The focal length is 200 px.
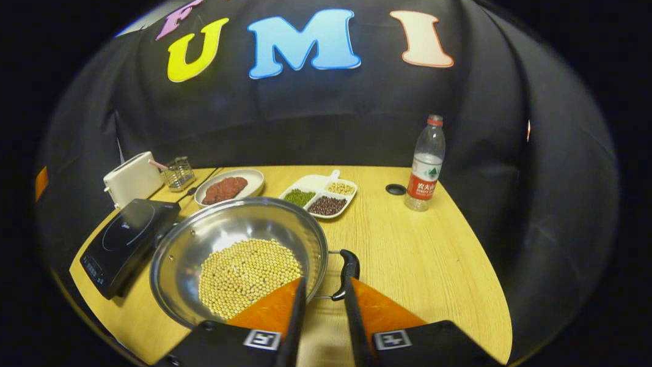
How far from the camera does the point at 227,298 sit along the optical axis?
0.21 metres

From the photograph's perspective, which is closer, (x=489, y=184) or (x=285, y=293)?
(x=285, y=293)

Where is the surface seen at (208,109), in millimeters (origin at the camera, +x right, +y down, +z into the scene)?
(-442, -328, 605)

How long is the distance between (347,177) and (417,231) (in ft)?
0.95

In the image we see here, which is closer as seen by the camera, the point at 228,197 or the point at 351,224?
the point at 351,224

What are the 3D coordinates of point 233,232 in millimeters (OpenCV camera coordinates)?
(-172, 99, 326)

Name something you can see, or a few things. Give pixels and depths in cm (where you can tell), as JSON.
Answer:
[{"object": "cooktop", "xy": [127, 242]}, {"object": "water bottle", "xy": [425, 167]}, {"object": "divided dish", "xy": [318, 197], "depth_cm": 45.9}, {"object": "toaster", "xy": [132, 178]}, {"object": "wooden table", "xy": [423, 249], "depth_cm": 29.6}, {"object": "pot", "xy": [240, 242], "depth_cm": 31.8}]

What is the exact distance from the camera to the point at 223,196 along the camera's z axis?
0.47m

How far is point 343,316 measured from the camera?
19.9cm

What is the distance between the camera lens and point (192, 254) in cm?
26.3

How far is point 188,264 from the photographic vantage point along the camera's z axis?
0.24 m

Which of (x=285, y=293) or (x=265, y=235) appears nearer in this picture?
(x=285, y=293)

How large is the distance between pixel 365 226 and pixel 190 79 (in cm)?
84.3

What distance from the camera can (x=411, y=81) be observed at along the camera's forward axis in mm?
483

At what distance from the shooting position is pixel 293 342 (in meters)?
0.06

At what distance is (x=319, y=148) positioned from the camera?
648mm

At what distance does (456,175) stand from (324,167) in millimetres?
468

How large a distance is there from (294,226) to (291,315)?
227 mm
